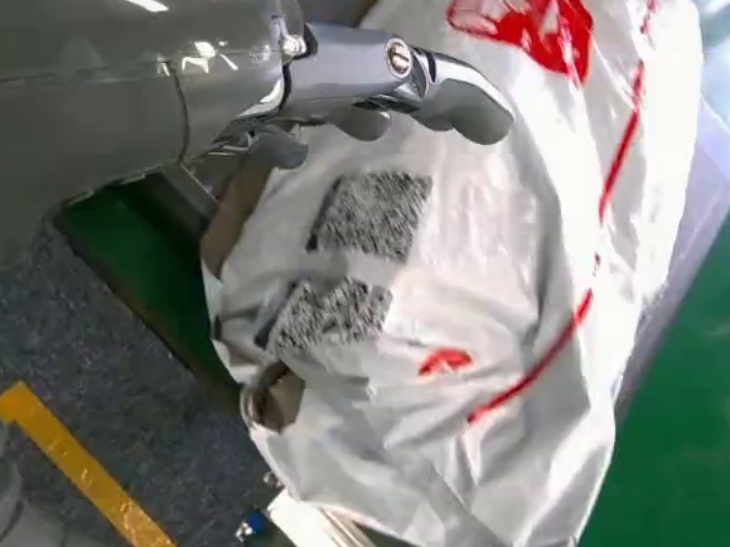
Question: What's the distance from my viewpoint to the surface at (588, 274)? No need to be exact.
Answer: Maybe 20cm.

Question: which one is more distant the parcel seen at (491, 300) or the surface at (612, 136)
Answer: The surface at (612, 136).

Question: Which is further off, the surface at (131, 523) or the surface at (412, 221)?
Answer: the surface at (131, 523)

